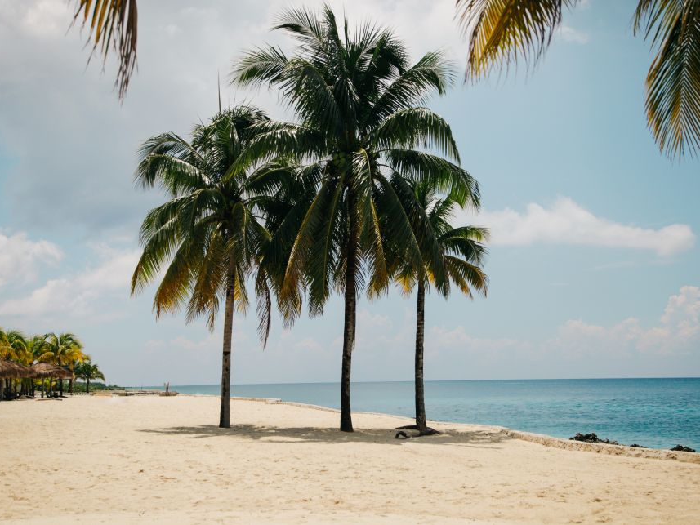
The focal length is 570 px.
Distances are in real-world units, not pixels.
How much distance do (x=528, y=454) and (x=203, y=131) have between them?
44.8 feet

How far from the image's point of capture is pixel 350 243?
1636cm

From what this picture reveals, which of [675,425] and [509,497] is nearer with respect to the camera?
[509,497]

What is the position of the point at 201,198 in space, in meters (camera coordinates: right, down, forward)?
(-4.35, -1.87, 16.64)

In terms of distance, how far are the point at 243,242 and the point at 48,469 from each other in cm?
817

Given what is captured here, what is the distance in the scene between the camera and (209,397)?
40.3 meters

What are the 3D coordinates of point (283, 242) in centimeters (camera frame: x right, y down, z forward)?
(-194, -60, 1660)

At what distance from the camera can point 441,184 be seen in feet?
54.8

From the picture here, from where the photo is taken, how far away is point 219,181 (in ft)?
58.7

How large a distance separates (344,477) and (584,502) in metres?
3.78

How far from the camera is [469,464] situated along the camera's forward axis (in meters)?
11.2

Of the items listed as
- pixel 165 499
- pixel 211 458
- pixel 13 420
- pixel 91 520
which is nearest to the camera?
pixel 91 520

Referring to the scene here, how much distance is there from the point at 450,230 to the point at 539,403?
62.3 metres

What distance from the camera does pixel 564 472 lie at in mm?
10548

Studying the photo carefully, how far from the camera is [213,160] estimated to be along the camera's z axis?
59.2 feet

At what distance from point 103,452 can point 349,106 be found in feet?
34.8

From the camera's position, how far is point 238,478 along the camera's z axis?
9.17 meters

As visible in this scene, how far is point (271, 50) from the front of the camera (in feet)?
54.0

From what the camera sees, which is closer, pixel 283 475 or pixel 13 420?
pixel 283 475

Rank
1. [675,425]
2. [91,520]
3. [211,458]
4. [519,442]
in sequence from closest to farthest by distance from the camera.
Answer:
1. [91,520]
2. [211,458]
3. [519,442]
4. [675,425]

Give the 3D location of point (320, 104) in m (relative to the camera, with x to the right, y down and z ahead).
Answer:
(-0.80, -4.31, 15.46)

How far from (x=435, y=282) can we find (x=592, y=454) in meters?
5.95

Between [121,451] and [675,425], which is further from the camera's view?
[675,425]
